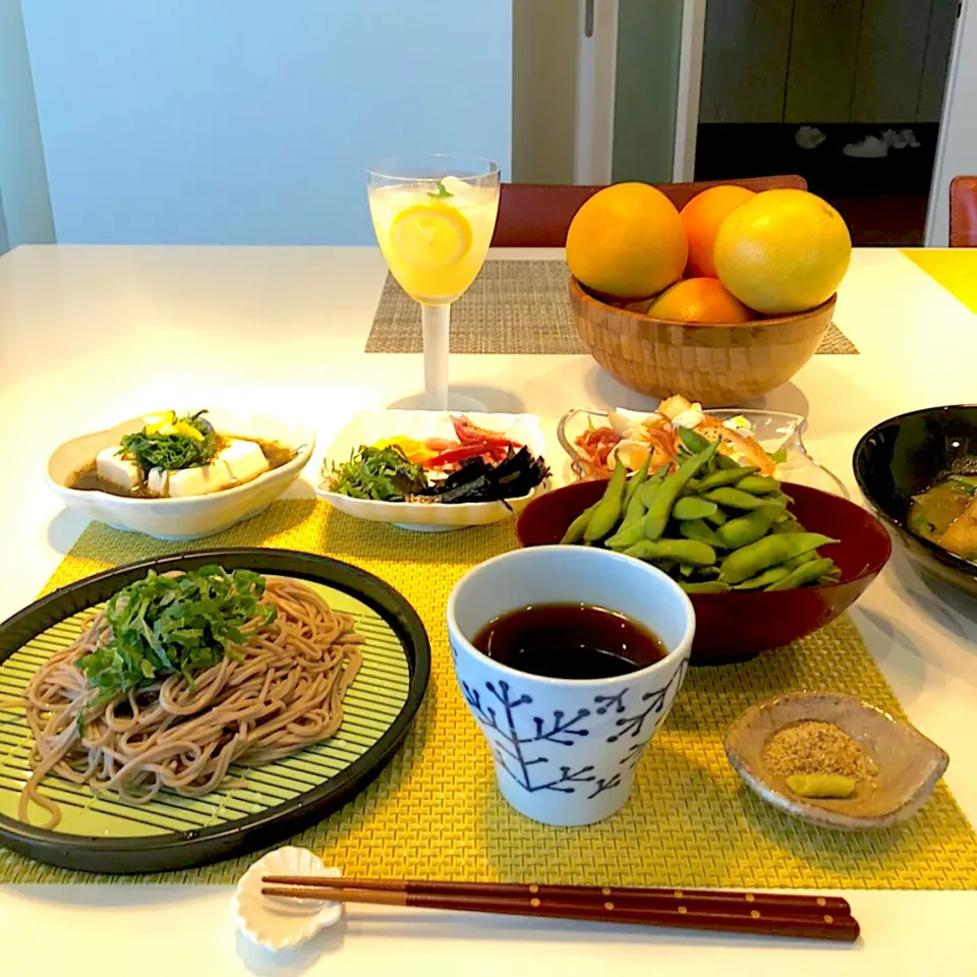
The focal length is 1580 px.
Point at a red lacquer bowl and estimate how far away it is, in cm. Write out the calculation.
Position in the image: (748, 607)
Edge pixels: (519, 539), (864, 588)
Size in the image = √((864 − 519)² + (588 − 539)²) = 348 px
Real size ≈ 15.5 cm
Depth = focal length × real size / size in the image = 1580 × 15.5 / 348 = 70.4 cm
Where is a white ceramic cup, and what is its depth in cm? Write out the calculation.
Position in the image: (568, 715)
Edge pixels: (566, 823), (570, 547)
Size in the image = √((570 − 566)² + (823 − 547)²) = 276 px
Real size ≈ 10.8 cm
Depth = focal length × real size / size in the image = 1580 × 10.8 / 276 = 61.8 cm
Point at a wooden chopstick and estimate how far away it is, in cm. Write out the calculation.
Position in the image: (604, 909)
Edge pixels: (266, 888), (856, 925)
Size in the image = √((856 − 266)² + (925 − 888)²) = 591 px
Real size ≈ 22.2 cm
Depth = focal length × real size / size in the image = 1580 × 22.2 / 591 = 59.4 cm
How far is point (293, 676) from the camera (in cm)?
68.8
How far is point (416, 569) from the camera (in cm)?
80.9
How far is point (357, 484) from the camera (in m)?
0.844
